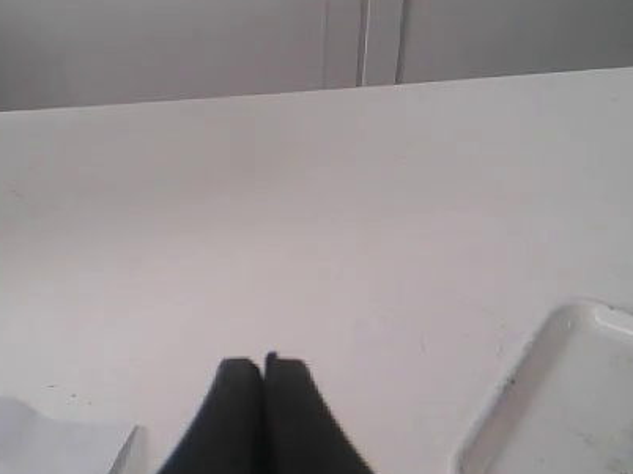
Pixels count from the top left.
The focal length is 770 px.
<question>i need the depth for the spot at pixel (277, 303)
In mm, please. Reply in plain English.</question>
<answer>The camera sees the spot at pixel (277, 303) at a depth of 537 mm.</answer>
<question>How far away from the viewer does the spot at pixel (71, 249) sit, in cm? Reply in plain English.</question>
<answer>Seen from the camera, the spot at pixel (71, 249) lies at a depth of 57.6 cm.</answer>
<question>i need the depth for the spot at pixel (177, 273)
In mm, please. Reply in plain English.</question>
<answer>In this image, the depth of the spot at pixel (177, 273) is roughly 559 mm.</answer>
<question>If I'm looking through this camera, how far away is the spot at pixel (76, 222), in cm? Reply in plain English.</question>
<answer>In this image, the depth of the spot at pixel (76, 222) is roughly 60.4 cm.</answer>
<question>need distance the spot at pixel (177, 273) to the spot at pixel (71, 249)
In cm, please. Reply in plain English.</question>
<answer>The distance of the spot at pixel (177, 273) from the spot at pixel (71, 249) is about 8.7 cm.</answer>
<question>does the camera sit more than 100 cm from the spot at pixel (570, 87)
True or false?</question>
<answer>False.</answer>
